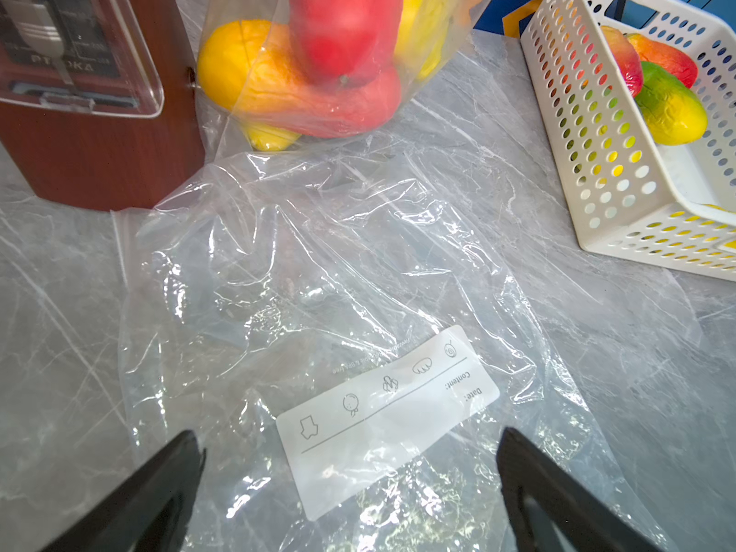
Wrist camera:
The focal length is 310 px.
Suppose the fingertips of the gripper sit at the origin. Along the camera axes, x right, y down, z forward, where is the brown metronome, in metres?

(-0.122, -0.133, 0.043)

